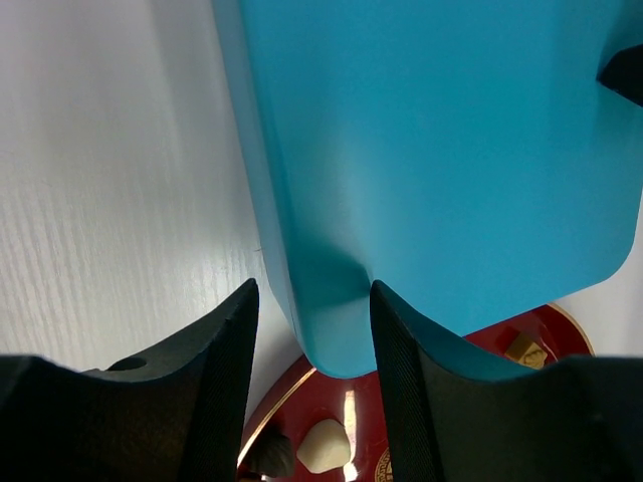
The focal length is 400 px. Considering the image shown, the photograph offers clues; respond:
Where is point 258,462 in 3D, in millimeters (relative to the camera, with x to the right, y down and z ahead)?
(-36, 123, 219)

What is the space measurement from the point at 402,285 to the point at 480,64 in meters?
0.088

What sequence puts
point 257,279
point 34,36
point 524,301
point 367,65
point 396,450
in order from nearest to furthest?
1. point 396,450
2. point 367,65
3. point 34,36
4. point 524,301
5. point 257,279

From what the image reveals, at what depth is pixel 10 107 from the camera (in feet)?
0.502

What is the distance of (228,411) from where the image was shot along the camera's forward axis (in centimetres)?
9.6

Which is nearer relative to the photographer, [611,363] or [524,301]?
[611,363]

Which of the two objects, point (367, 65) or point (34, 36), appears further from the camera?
point (34, 36)

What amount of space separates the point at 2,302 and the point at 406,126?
18.7 centimetres

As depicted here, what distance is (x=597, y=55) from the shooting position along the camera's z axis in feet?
0.519

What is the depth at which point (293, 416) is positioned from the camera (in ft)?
0.789

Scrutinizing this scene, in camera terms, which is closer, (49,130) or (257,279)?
(49,130)

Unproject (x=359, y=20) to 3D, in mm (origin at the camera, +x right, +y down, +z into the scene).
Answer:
(12, -71, 124)

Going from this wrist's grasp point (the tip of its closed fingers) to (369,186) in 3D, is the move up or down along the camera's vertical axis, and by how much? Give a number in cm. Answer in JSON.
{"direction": "up", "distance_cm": 3.9}

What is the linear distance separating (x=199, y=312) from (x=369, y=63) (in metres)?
0.145

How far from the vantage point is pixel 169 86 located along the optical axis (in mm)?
169

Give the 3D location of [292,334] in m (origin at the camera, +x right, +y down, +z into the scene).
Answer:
(-0.017, 0.053, 0.228)

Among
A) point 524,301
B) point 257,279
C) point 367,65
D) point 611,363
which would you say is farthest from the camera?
point 257,279

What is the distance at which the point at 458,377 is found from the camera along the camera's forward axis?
0.061 m

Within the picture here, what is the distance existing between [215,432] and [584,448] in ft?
0.233

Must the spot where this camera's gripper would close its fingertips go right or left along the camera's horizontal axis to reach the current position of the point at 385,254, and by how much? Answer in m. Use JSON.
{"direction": "right", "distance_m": 0.028}

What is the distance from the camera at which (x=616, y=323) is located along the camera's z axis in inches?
12.95

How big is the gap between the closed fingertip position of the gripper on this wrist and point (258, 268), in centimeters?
6.6

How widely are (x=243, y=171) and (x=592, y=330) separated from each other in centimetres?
31.0

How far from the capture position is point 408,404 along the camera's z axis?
8.9 centimetres

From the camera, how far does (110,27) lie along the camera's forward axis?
0.156 meters

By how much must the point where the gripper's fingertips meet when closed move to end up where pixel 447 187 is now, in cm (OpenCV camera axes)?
(5.2, -4.0, 0.4)

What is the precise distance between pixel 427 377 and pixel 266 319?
155 millimetres
